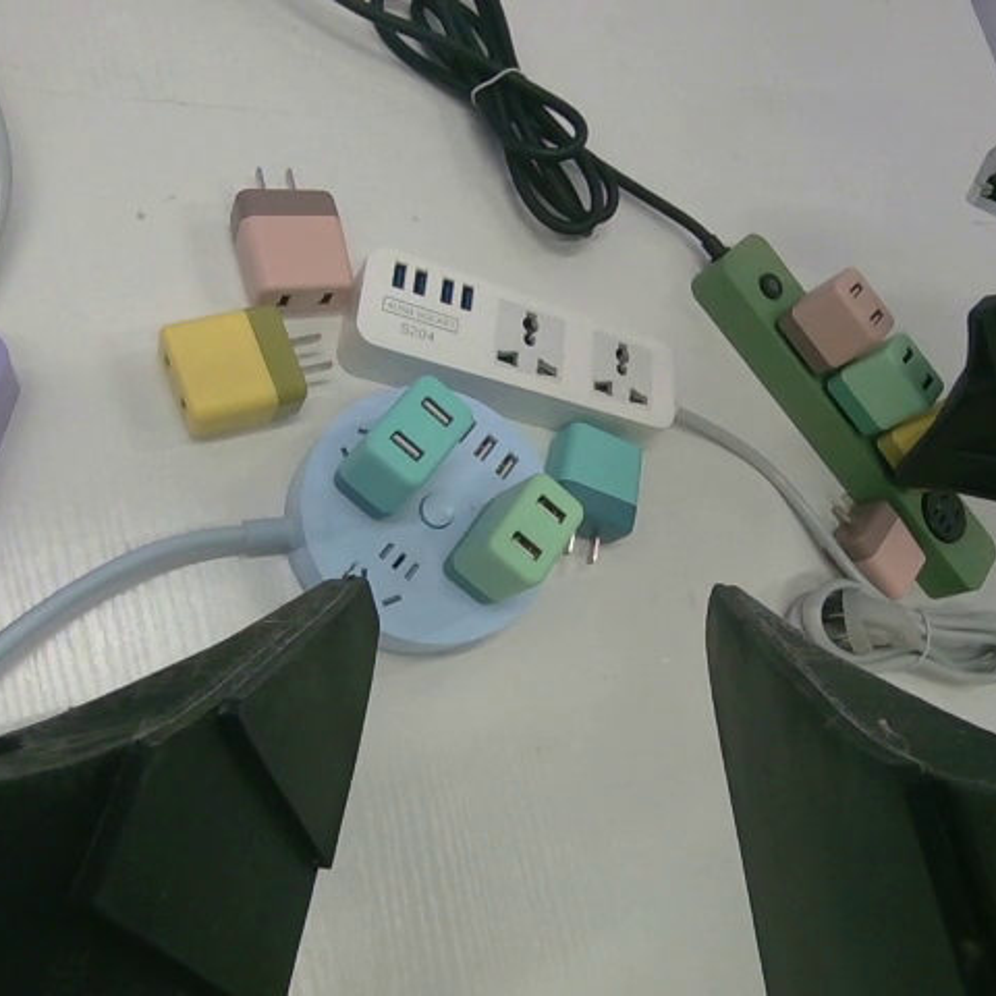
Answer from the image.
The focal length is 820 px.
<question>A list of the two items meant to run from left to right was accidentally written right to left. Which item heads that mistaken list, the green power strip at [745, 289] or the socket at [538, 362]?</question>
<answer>The green power strip</answer>
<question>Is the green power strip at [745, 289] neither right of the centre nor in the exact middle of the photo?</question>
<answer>No</answer>
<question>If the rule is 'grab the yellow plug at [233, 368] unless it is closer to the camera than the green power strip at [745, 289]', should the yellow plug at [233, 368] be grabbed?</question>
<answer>No</answer>
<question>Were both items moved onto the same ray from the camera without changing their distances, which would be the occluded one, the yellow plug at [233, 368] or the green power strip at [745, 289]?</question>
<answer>The green power strip</answer>
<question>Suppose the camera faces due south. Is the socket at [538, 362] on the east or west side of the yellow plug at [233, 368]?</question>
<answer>West</answer>
